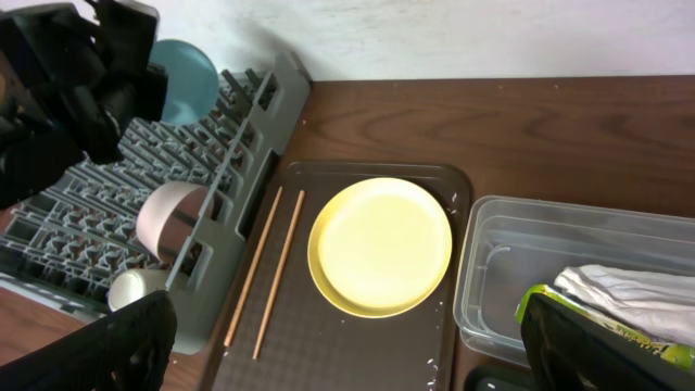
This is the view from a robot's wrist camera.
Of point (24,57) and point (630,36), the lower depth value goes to point (24,57).
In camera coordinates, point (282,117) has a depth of 58.2 centimetres.
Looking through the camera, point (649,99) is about 44.1 centimetres away.
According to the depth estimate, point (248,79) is 60.9 centimetres from the camera.
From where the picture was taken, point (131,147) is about 66.1 centimetres away.
